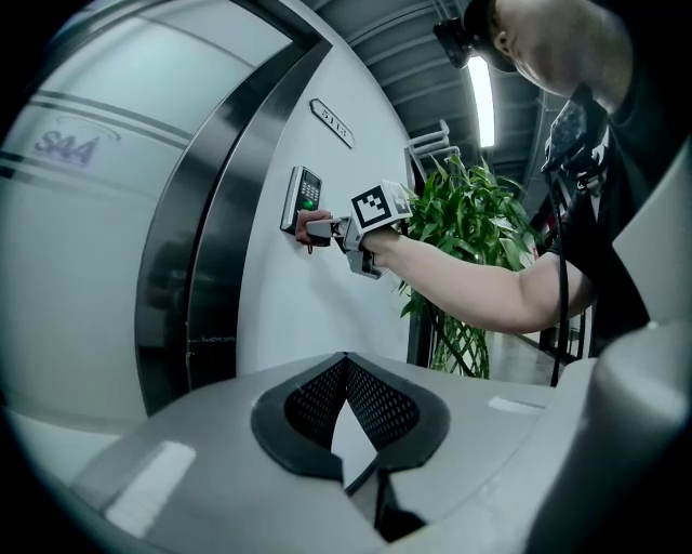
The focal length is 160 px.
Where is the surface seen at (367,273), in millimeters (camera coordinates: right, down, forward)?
(38, -4, 305)

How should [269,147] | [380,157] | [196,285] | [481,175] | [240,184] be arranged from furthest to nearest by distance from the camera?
[380,157] > [481,175] > [269,147] > [240,184] > [196,285]

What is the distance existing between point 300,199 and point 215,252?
0.227 metres

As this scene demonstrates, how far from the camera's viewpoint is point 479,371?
21.66 inches

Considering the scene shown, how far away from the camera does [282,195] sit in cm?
36.7

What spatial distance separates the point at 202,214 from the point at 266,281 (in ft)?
0.590

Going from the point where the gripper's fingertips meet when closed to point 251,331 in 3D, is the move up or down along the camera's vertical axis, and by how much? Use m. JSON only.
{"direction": "down", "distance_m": 0.060}

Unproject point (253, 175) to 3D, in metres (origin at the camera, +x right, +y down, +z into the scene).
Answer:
(-0.187, -0.200, 0.272)

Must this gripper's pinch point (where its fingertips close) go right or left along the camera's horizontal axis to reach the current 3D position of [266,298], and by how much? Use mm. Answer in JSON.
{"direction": "left", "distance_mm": 179}

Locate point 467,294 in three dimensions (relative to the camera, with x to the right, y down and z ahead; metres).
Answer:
(0.177, 0.029, 0.206)

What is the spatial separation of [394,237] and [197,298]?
0.330 m

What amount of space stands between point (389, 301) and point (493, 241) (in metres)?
0.523

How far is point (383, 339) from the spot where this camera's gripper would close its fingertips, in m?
0.692

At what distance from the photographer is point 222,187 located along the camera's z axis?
8.98 inches

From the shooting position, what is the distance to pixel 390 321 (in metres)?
0.809

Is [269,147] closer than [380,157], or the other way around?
[269,147]

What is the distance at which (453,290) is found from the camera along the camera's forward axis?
8.51 inches

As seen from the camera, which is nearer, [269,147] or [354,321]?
[269,147]

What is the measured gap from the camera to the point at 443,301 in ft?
0.750

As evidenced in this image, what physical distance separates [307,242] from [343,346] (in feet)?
1.155

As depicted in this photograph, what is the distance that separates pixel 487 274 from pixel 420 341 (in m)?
1.228

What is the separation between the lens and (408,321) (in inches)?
40.89

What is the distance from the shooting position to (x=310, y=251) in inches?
16.54

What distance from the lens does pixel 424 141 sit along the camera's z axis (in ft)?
5.312

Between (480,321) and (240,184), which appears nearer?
(480,321)

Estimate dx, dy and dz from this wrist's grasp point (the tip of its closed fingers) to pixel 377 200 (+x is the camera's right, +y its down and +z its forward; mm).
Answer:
(38, -164, 118)

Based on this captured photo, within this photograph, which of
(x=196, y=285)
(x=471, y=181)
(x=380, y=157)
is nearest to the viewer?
(x=196, y=285)
